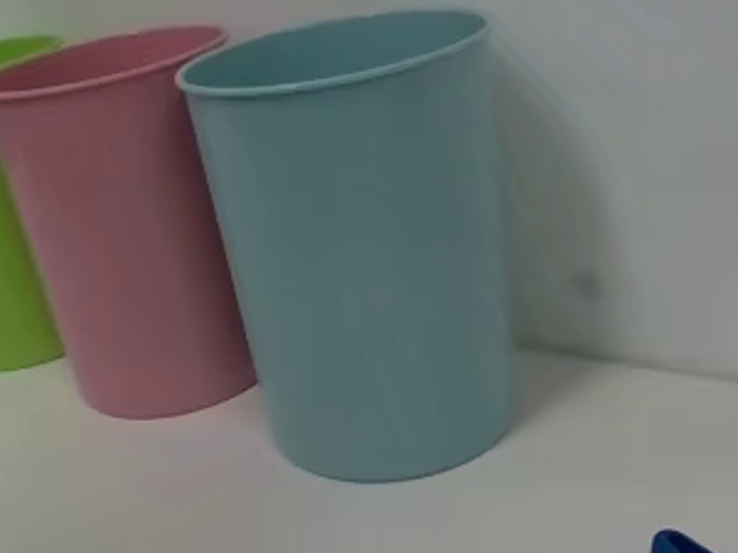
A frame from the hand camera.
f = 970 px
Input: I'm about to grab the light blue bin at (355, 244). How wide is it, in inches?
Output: 6 inches
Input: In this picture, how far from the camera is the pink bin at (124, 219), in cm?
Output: 57 centimeters
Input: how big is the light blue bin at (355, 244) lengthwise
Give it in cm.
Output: 27 centimeters
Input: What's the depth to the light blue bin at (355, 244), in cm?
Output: 46 centimeters
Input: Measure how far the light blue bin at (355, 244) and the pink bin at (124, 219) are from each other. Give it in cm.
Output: 17 centimeters
